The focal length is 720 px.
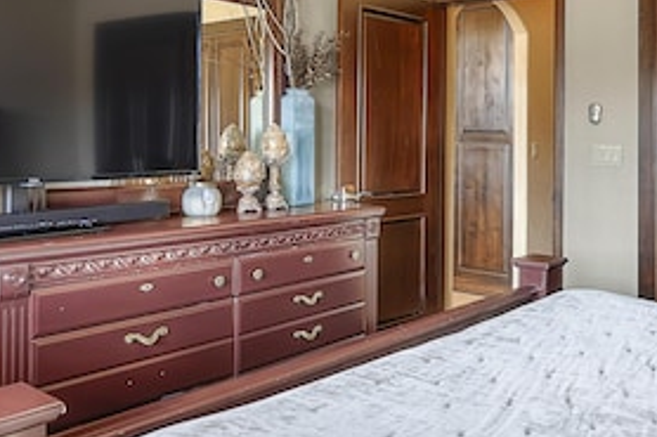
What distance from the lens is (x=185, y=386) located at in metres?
2.89

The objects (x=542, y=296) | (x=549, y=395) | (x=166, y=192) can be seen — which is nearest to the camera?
(x=549, y=395)

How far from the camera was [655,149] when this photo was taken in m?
3.40

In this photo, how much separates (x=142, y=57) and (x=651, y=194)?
2.46 m

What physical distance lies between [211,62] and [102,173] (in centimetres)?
82

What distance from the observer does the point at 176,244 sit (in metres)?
2.79

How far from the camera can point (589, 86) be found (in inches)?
145

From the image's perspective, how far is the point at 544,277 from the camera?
2.52 m

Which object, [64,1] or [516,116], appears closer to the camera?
[64,1]

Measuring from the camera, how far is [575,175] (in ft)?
12.4

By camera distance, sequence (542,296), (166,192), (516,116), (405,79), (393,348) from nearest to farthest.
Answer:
(393,348) < (542,296) < (166,192) < (405,79) < (516,116)

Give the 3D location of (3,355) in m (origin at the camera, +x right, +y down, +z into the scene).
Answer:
(-0.95, 0.40, 2.44)

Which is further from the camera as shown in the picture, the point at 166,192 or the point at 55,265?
the point at 166,192

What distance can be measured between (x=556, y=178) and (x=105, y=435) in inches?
117

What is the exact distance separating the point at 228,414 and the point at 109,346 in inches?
53.3

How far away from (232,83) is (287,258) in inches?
37.1

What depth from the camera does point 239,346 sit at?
119 inches

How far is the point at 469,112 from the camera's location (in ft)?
19.2

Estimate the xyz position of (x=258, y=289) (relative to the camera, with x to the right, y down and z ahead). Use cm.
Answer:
(-26, 28, 308)

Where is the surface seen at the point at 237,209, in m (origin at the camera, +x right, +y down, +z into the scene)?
(-0.40, -0.06, 3.51)

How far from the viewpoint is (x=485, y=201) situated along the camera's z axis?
5.78 m

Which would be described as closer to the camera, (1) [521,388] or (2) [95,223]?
(1) [521,388]

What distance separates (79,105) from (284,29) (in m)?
1.23
